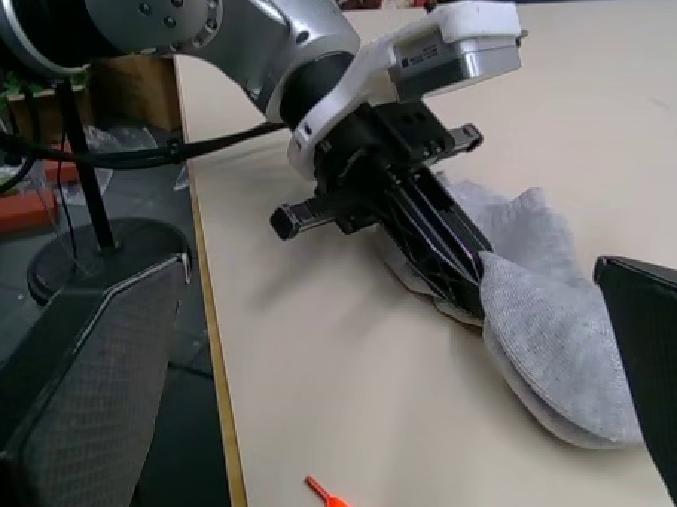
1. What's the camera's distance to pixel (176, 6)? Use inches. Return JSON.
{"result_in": 11}
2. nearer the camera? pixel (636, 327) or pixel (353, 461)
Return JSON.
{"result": "pixel (636, 327)"}
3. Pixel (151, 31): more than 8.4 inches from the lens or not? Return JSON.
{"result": true}
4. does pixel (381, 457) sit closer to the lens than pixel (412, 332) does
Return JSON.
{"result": true}
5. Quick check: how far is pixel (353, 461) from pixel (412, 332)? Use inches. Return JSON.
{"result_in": 3}
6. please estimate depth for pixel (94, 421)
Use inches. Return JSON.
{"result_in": 3}
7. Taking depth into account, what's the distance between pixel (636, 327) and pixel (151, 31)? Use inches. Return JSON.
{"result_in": 10}
